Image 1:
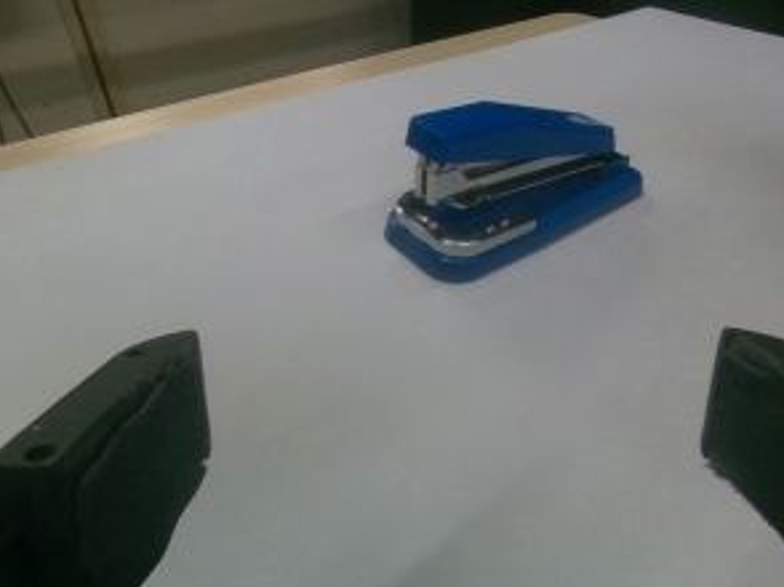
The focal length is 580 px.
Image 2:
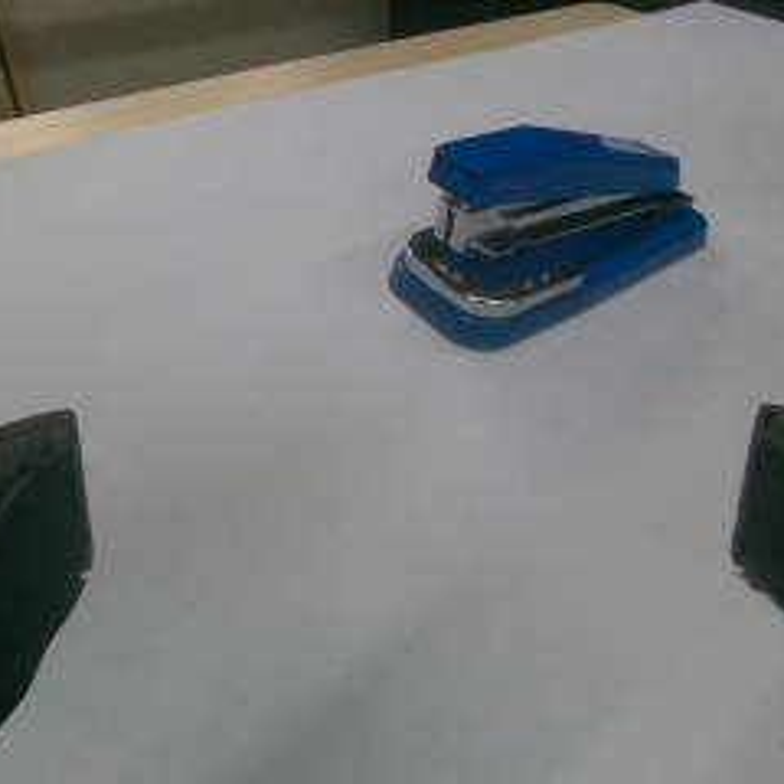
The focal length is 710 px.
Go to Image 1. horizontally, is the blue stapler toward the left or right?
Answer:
right
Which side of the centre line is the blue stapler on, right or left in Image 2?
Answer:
right
